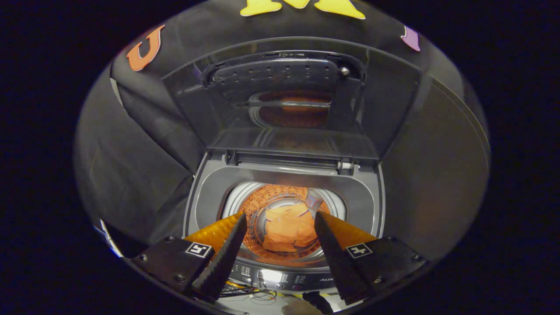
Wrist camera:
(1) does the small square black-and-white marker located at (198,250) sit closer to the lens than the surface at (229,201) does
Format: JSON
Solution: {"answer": true}
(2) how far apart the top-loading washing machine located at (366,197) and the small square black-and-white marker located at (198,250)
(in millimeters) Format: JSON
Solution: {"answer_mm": 239}
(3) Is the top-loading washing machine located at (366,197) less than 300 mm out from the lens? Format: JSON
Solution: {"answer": true}
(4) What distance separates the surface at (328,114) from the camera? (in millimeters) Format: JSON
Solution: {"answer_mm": 172}
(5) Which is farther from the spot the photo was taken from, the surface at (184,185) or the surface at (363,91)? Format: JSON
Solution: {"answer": "surface at (184,185)"}
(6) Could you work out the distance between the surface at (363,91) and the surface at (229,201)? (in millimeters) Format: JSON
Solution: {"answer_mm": 340}
